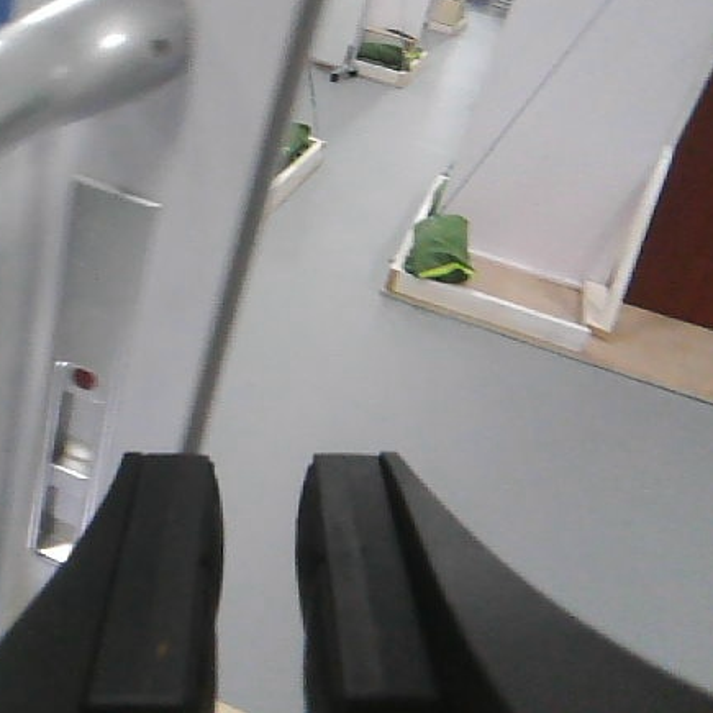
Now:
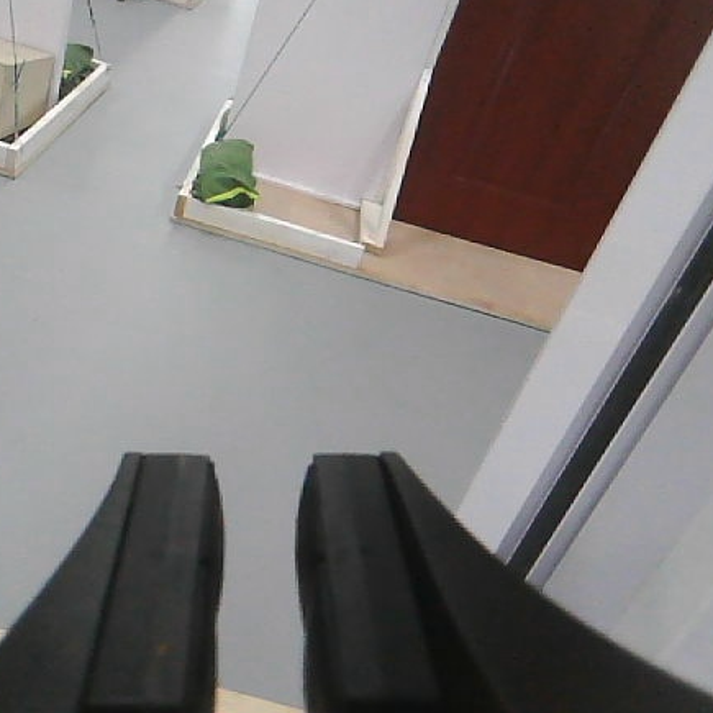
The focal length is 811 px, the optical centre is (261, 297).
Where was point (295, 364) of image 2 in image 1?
[518, 454]
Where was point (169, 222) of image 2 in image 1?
[380, 295]
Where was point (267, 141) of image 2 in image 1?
[484, 218]
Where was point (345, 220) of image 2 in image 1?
[567, 301]
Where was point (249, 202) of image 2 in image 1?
[464, 278]
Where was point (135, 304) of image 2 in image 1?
[349, 376]
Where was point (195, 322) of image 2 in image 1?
[410, 399]
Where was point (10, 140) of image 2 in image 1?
hidden
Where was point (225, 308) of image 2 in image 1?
[440, 388]
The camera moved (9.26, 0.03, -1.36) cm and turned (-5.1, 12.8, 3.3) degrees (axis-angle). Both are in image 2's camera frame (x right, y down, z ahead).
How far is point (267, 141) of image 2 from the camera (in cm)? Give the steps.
Match in image 1: (484, 218)
Lens distortion: small
With the camera's turn undone = (484, 218) rotated by (5.1, -12.8, -3.3) degrees = (292, 141)
Shift in x = 292 - 267 = 25 px
Pixels from centre = 292 - 261 = 31 px
Depth = (focal length * move right - pixels from centre * move ahead) / shift = (811 * 9.26 - 31 * (-1.36)) / 25 = (7509.86 - (-42.16)) / 25 = 7552.02 / 25 = 302.1 cm
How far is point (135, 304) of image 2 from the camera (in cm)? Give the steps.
Match in image 1: (349, 376)
Lens distortion: small
With the camera's turn undone = (349, 376) rotated by (5.1, -12.8, -3.3) degrees = (169, 303)
Shift in x = 169 - 135 = 34 px
Pixels from centre = 169 - 261 = -92 px
Depth = (focal length * move right - pixels from centre * move ahead) / shift = (811 * 9.26 - (-92) * (-1.36)) / 34 = (7509.86 - 125.12) / 34 = 7384.74 / 34 = 217.2 cm
